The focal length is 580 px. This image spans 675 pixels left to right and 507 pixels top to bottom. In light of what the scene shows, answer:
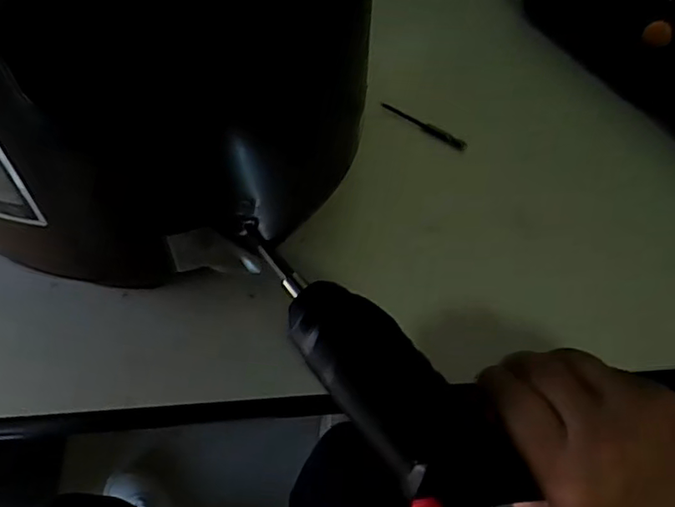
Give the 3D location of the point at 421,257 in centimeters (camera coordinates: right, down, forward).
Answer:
(5.2, 0.2, 35.5)

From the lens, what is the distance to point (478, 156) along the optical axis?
0.41 meters

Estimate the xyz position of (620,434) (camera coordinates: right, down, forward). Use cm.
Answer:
(10.6, 6.8, 21.5)

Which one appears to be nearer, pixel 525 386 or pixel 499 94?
pixel 525 386

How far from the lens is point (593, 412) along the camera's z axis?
0.22 m

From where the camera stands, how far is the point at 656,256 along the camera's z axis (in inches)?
14.39

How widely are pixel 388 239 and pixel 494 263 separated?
6.7cm

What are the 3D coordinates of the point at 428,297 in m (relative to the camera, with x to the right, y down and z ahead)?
(0.053, 0.025, 0.334)

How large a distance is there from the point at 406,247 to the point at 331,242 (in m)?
0.05

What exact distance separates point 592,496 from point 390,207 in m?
0.21

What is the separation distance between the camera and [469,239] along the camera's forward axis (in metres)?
0.36

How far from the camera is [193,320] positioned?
330mm

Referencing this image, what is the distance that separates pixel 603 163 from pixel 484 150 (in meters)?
0.09

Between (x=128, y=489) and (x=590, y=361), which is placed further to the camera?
(x=128, y=489)

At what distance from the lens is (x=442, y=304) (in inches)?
13.03

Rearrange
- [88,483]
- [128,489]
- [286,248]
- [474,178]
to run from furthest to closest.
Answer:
[88,483] → [128,489] → [474,178] → [286,248]

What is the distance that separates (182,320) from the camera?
32.9cm

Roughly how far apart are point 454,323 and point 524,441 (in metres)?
0.10

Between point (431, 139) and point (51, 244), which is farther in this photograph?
point (431, 139)

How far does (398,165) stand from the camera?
15.66 inches

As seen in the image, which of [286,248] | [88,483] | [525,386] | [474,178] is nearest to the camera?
[525,386]

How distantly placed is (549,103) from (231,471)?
0.78m

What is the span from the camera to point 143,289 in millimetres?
340
